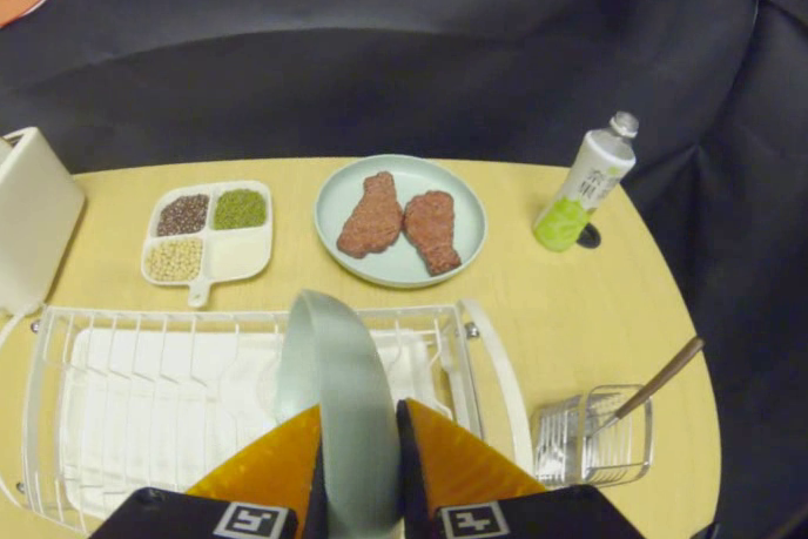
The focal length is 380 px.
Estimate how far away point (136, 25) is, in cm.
35.4
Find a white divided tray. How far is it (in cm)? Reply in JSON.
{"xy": [207, 231], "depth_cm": 43.1}
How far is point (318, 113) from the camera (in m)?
0.56
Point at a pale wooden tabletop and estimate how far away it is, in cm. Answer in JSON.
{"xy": [545, 319], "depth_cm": 40.3}
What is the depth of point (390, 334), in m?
0.36
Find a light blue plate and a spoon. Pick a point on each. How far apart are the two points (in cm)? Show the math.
Light blue plate: at (334, 203), depth ≈ 48.0 cm
Spoon: at (657, 382), depth ≈ 22.2 cm
Gap across the image ≈ 33.9 cm
Depth gap = 48.0 − 22.2 = 25.8 cm
Total distance = √(gap across the image² + depth gap²) = √(33.9² + 25.8²) = 42.6 cm
